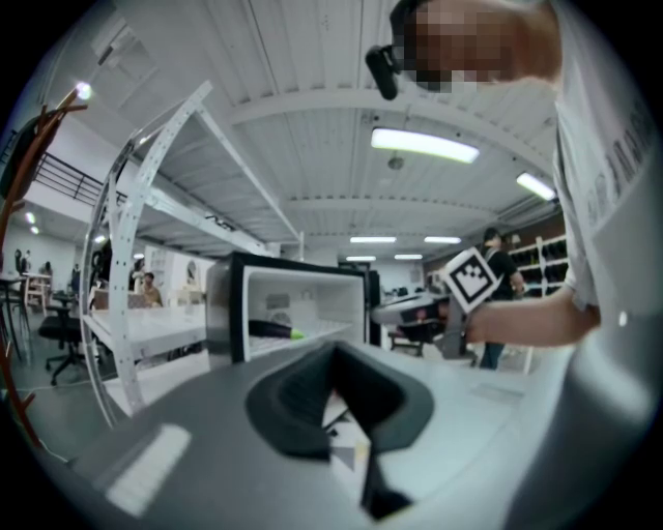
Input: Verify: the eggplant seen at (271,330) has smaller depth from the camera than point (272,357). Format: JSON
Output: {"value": false}
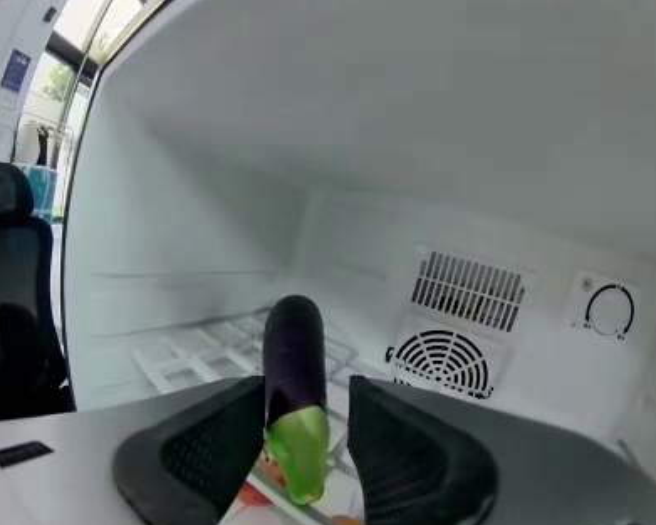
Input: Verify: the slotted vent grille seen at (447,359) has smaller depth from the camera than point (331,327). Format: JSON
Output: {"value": true}
